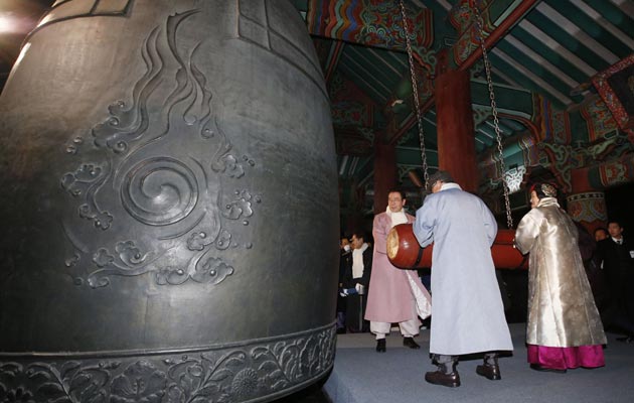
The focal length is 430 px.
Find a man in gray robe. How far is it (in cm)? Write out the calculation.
Pixel: (462, 281)
Edge pixels: (448, 172), (458, 384)
Size in the image = √((458 - 448)² + (384 - 172)²) = 212 px
Physical size ≈ 167.1 cm
Depth = focal length × physical size / size in the image = 430 × 167.1 / 212 = 338.9 cm
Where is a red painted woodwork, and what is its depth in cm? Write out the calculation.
Pixel: (423, 258)
Edge pixels: (387, 247), (527, 260)
Size in the image = √((527 - 387)² + (260 - 247)²) = 141 px
Physical size ≈ 122.7 cm
Depth = focal length × physical size / size in the image = 430 × 122.7 / 141 = 374.2 cm
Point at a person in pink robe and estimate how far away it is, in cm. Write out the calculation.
Pixel: (393, 283)
Edge pixels: (389, 192), (406, 346)
Size in the image = √((406 - 389)² + (346 - 192)²) = 155 px
Physical size ≈ 173.5 cm
Depth = focal length × physical size / size in the image = 430 × 173.5 / 155 = 481.3 cm
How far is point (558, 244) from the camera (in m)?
3.88
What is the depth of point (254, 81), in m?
2.10
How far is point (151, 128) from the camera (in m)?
1.88
